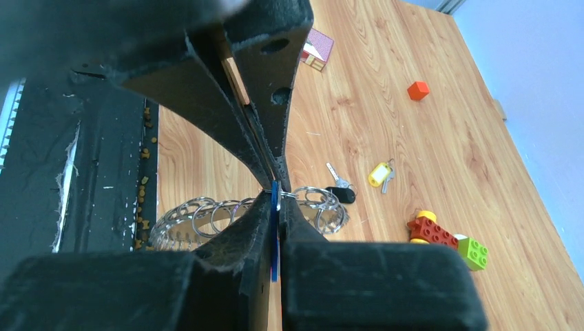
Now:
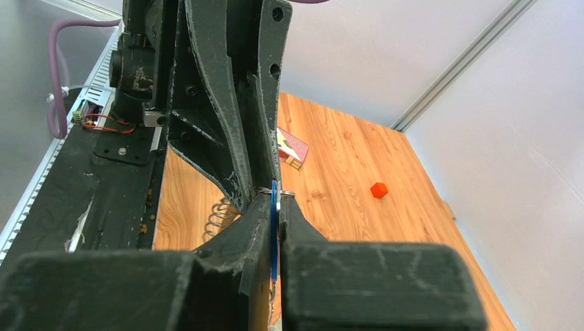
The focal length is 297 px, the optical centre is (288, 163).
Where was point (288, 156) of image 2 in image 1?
[308, 56]
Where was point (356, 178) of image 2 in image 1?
[390, 78]
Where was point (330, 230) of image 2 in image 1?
[359, 142]
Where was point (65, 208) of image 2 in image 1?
[50, 138]
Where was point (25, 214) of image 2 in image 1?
[5, 147]
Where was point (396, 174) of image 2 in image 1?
[439, 69]
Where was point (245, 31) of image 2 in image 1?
moved
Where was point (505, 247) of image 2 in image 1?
[566, 152]
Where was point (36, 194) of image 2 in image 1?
[12, 123]
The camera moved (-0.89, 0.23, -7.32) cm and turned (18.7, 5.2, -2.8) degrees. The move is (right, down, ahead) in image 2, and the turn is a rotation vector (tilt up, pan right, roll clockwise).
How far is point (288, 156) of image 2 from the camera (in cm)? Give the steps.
Match in image 1: (308, 56)
Lens distortion: small
Without the rotation = (308, 56) rotated by (-18.7, -5.2, 2.8) degrees = (283, 158)
Disparity in x = 283 − 288 = -5 px, too small to triangulate
Estimated depth ≈ 58.3 cm
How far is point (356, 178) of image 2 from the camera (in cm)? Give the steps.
Match in image 1: (390, 78)
Lens distortion: small
Without the rotation = (390, 78) rotated by (-18.7, -5.2, 2.8) degrees = (359, 182)
Disparity in y = 182 − 178 = 4 px, too small to triangulate
Estimated depth ≈ 67.0 cm
